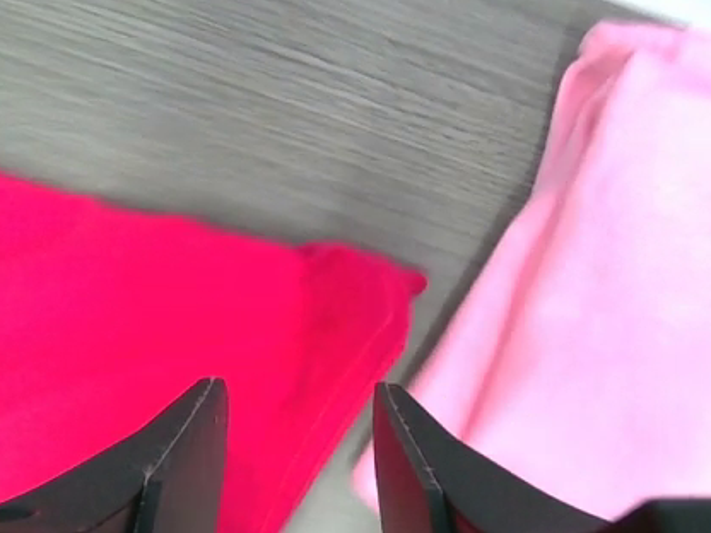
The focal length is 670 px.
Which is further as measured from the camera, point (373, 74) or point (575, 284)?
point (373, 74)

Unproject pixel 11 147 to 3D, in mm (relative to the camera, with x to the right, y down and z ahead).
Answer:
(-125, -43, 237)

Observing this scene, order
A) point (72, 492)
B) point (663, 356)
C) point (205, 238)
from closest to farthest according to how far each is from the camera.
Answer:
point (72, 492)
point (663, 356)
point (205, 238)

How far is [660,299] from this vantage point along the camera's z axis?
0.684ft

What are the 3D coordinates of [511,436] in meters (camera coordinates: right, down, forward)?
(0.049, 0.054, 0.211)

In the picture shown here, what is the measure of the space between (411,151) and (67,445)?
0.518 ft

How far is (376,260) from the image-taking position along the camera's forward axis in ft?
0.772

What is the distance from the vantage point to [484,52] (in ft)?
0.802

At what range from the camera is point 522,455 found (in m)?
0.210

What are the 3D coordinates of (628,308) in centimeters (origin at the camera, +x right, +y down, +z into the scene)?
(8.3, 1.3, 20.9)

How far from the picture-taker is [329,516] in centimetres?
23.2

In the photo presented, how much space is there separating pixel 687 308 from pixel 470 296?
6.5 centimetres

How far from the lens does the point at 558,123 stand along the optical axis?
9.31 inches

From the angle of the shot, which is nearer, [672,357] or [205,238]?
[672,357]

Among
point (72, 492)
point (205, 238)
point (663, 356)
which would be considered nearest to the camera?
point (72, 492)

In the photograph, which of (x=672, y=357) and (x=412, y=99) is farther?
(x=412, y=99)

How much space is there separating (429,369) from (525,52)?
117 millimetres

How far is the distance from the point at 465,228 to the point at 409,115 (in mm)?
44

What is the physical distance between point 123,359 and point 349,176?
0.334 feet

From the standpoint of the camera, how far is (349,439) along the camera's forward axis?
0.765 feet

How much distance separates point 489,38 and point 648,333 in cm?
11.5

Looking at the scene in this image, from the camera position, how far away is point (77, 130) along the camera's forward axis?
0.238 meters

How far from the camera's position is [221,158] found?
239 millimetres
